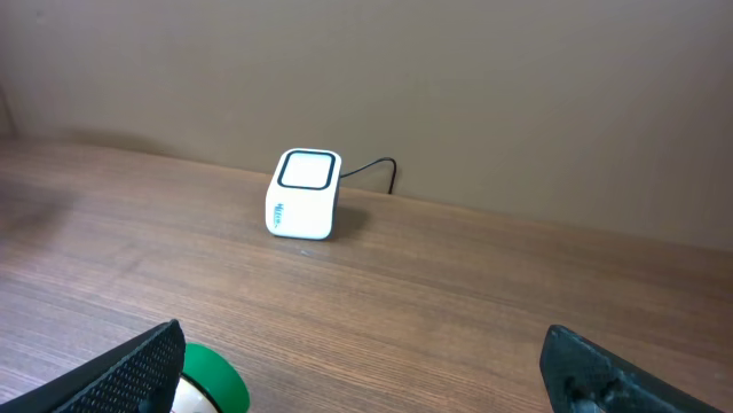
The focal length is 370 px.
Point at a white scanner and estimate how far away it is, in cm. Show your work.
Position in the image: (301, 199)
Edge pixels: (268, 189), (337, 196)
Span in the image = √((337 - 268)² + (196 - 189)²) = 69 px
True span ≈ 9.2 cm
Distance from the camera = focal length × true span / span in the image = 370 × 9.2 / 69 = 49.3 cm
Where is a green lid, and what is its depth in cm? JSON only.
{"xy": [210, 371], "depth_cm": 22.9}
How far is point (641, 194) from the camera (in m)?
0.539
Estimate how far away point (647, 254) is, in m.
0.519
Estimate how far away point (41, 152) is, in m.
0.729
